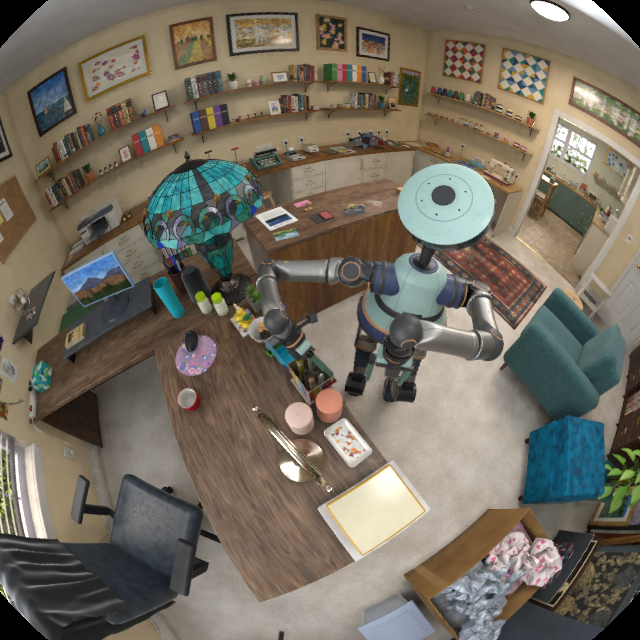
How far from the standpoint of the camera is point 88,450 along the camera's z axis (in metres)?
1.233

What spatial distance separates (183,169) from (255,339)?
73.7cm

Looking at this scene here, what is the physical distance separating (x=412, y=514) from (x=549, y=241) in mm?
5020

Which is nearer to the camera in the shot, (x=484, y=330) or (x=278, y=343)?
(x=484, y=330)

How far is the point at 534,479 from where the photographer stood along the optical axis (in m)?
1.020

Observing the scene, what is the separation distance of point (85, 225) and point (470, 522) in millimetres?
4133

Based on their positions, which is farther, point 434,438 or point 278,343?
point 434,438

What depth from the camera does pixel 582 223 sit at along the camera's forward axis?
326.5 centimetres

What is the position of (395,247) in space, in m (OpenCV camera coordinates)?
(0.669, -0.642, 2.115)

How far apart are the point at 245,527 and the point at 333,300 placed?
5.932ft

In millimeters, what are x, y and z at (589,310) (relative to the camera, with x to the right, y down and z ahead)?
(3800, -134, 2107)

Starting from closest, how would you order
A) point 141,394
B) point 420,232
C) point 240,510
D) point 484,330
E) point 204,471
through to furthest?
point 484,330 → point 420,232 → point 240,510 → point 204,471 → point 141,394

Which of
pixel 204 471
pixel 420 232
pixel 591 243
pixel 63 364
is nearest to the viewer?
pixel 420 232

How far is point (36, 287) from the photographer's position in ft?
3.718

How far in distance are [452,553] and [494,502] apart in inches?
20.47

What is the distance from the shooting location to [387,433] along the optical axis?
153.8 centimetres

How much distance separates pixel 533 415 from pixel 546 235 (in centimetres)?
380.8

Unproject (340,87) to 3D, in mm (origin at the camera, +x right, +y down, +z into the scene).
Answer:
(277, -3144, 2395)

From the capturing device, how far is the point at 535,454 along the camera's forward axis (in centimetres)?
113.6

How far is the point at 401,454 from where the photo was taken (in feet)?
4.731

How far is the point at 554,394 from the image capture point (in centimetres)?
123.0

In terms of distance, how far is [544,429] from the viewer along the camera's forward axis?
1.153 m

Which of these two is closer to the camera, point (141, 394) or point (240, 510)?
point (240, 510)
